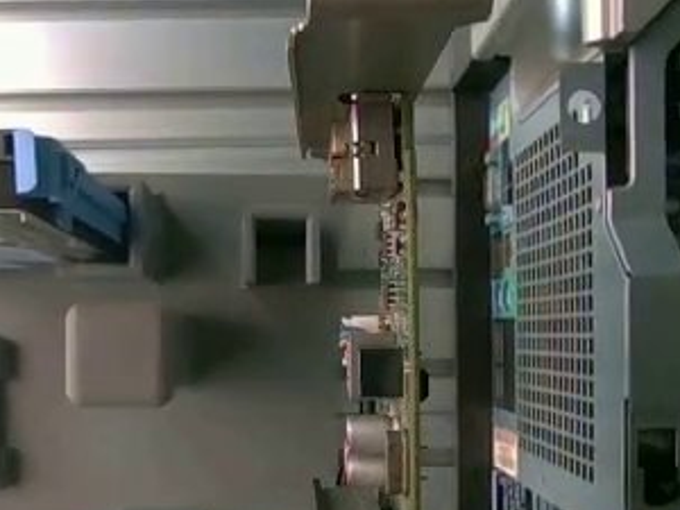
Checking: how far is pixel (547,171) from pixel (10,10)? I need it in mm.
approximately 247 millimeters

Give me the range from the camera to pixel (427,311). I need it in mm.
approximately 398 millimeters

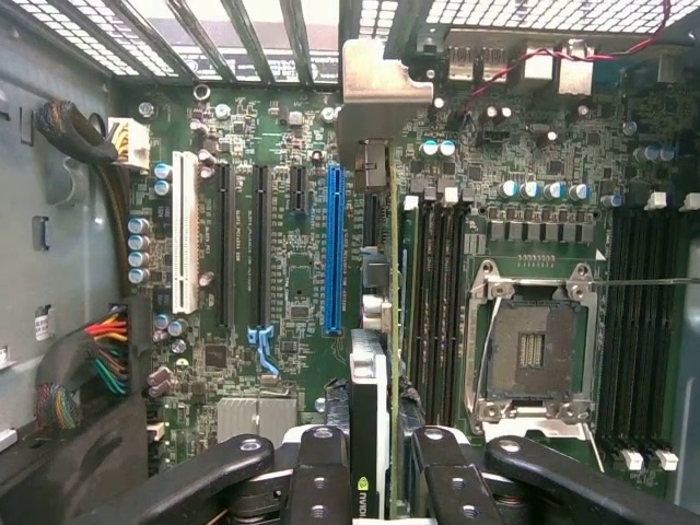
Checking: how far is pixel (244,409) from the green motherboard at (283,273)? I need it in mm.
approximately 81 millimeters

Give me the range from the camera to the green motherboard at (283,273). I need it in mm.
approximately 244 millimeters

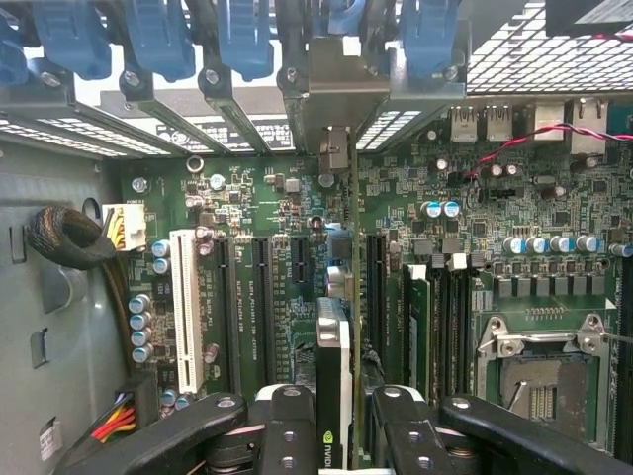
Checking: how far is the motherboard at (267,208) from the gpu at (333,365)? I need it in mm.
approximately 107 millimeters

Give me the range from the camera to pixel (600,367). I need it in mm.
approximately 220 millimeters

